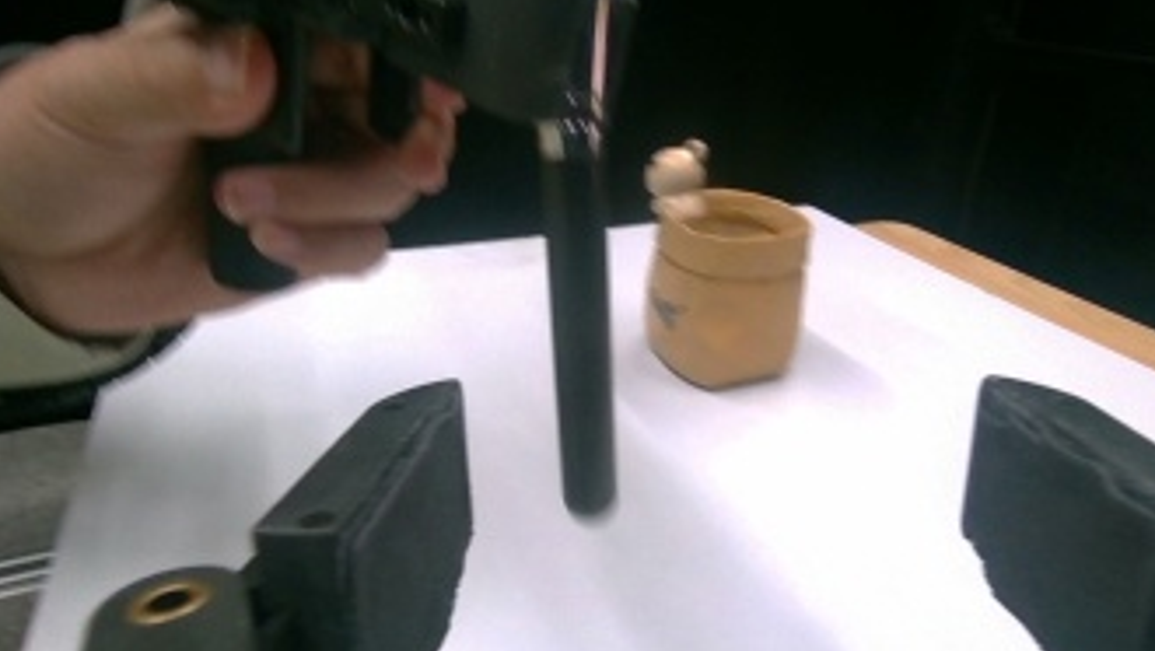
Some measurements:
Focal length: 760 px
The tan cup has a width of 7.2 cm.
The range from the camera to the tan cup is 34.5 cm.
